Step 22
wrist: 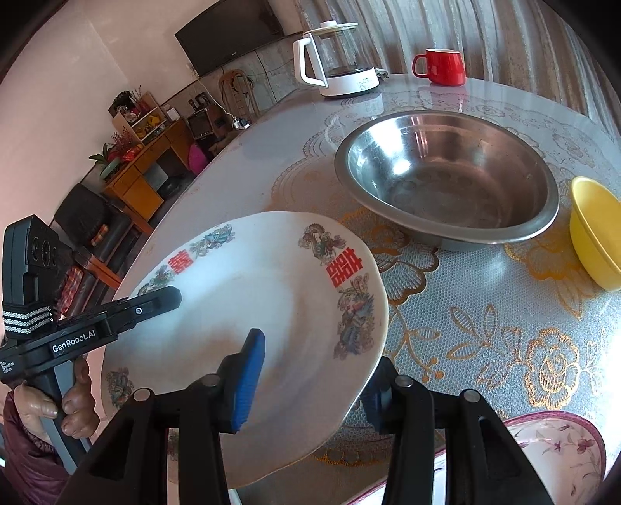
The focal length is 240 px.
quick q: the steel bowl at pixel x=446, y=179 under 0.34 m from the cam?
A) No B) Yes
B)
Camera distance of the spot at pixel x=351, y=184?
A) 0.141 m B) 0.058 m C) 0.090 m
A)
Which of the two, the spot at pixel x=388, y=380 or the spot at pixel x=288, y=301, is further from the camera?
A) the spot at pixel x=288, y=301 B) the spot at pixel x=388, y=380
A)
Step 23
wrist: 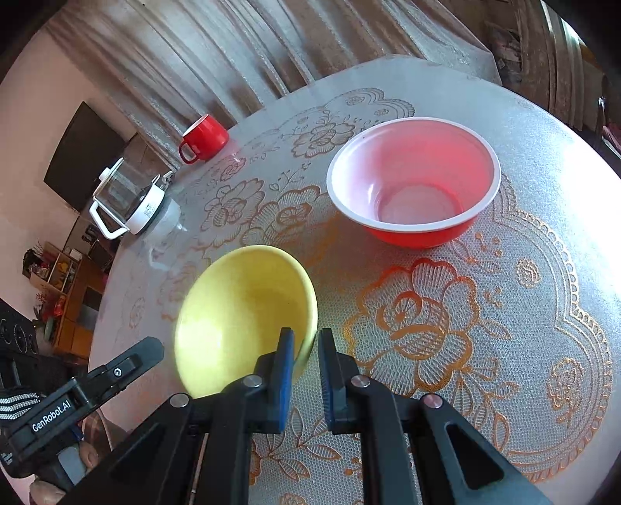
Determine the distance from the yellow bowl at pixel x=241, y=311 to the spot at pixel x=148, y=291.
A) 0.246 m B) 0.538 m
A)
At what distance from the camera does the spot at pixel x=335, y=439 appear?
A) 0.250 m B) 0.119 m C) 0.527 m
B)
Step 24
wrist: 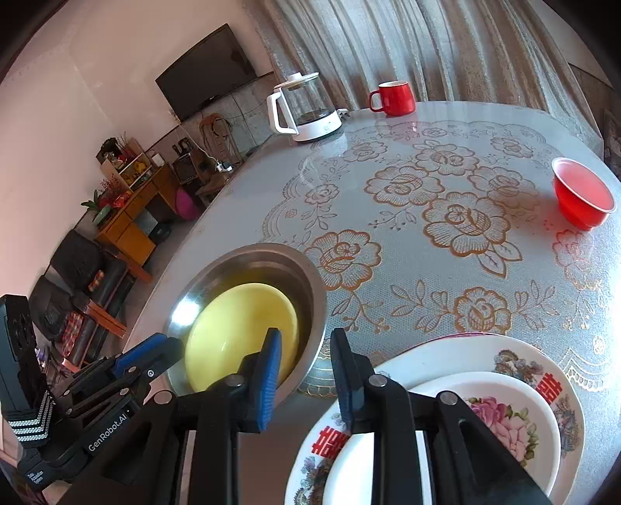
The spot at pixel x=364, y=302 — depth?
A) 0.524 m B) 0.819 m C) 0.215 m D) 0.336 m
C)
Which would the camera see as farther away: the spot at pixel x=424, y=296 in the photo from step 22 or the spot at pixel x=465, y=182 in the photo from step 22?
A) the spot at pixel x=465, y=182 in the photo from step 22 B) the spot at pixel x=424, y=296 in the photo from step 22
A)
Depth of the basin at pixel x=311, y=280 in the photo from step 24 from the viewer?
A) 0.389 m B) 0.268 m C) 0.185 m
C)
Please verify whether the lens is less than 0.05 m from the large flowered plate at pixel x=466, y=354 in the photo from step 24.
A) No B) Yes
A)
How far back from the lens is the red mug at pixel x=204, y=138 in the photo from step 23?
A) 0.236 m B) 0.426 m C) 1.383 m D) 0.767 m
B)
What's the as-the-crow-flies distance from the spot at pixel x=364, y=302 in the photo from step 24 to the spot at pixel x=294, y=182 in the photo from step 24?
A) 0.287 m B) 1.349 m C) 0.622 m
A)
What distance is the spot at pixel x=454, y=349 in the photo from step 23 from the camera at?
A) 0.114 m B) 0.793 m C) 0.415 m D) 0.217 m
A)
